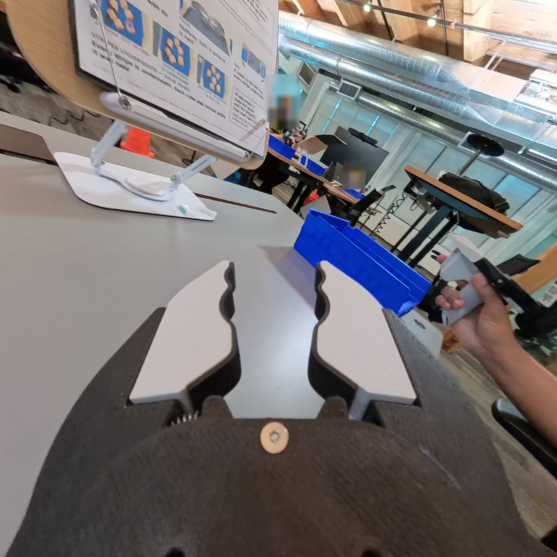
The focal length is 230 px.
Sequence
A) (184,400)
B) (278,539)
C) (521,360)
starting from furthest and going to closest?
(521,360), (184,400), (278,539)

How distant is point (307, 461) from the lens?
0.153ft

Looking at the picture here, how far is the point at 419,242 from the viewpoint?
1661mm

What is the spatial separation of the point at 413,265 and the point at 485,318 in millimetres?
2492

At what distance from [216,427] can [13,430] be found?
16.3 cm

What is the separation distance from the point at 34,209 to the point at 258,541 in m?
0.37

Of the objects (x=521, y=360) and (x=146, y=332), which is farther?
(x=521, y=360)

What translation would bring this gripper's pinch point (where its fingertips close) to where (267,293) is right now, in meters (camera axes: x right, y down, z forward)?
(-0.017, 0.032, 0.223)

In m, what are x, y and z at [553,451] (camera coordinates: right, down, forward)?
(0.386, 0.243, 0.328)

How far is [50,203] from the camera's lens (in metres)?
0.28

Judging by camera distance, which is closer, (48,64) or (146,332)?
(146,332)

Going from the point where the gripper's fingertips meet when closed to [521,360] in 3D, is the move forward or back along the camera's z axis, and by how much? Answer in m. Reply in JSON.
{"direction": "forward", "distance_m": 0.198}

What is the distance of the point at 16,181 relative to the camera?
0.28 metres

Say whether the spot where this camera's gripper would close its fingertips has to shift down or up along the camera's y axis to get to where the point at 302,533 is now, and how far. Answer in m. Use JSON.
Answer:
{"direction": "down", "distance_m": 0.051}

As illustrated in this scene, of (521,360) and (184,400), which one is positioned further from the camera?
(521,360)

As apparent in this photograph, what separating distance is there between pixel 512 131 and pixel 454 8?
2.01 m

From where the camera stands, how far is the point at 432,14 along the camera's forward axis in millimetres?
3656

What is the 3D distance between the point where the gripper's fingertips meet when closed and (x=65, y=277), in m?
0.21

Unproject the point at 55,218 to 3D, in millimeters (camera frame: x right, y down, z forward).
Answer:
(-256, -69, 268)

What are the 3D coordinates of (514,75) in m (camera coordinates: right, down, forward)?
(3.720, -3.199, 3.684)

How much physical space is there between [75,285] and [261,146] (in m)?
0.38

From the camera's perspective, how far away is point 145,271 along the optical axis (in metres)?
0.27

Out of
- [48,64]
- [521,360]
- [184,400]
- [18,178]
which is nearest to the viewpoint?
[184,400]

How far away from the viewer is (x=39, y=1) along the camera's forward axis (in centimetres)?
19.9

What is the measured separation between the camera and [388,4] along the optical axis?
3602 millimetres

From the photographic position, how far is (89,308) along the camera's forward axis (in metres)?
0.21

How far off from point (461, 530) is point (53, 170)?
1.660 ft
